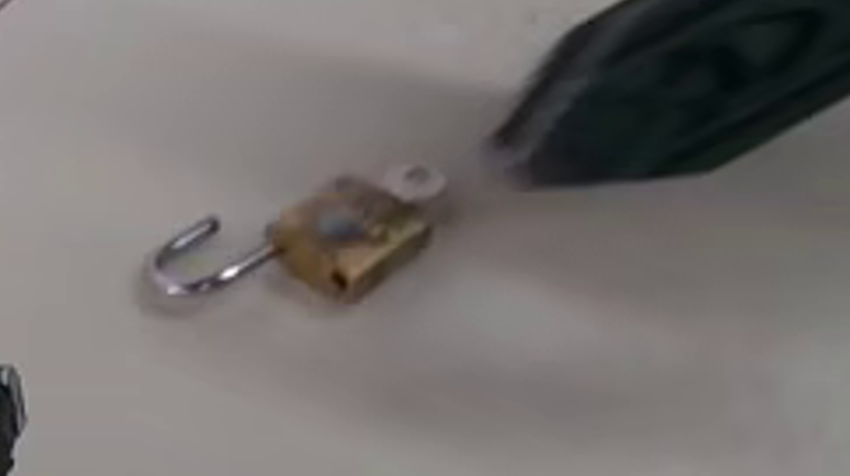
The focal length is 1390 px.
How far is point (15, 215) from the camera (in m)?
0.260
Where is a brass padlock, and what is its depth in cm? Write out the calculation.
Pixel: (344, 236)
Endpoints: (161, 296), (442, 209)
Apparent size = sqrt((442 - 161)^2 + (296 - 209)^2) = 294 px
Physical size: about 5.7 cm
Distance = focal length * physical size / apparent size = 1390 * 5.7 / 294 = 26.9 cm
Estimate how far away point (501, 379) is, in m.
0.236
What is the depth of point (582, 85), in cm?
21.9
